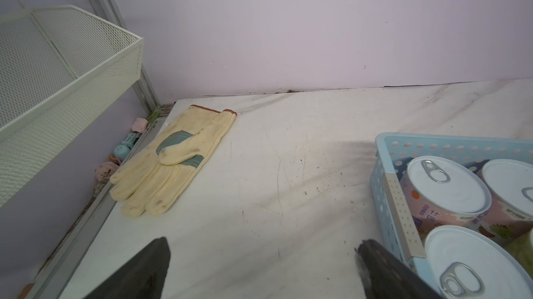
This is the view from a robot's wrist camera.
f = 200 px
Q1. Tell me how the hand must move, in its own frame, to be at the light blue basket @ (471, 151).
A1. 25.4 centimeters right, then 3.5 centimeters down, then 14.9 centimeters forward

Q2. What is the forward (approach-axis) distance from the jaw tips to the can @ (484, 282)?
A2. 3.0 centimeters

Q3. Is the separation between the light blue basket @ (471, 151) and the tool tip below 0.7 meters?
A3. Yes

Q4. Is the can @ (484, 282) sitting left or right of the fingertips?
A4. Right

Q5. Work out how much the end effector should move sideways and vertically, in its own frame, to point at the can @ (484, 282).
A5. 17.5 centimeters right, then 7.9 centimeters down

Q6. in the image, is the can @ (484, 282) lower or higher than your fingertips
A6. Lower

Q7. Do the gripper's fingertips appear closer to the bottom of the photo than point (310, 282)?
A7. No

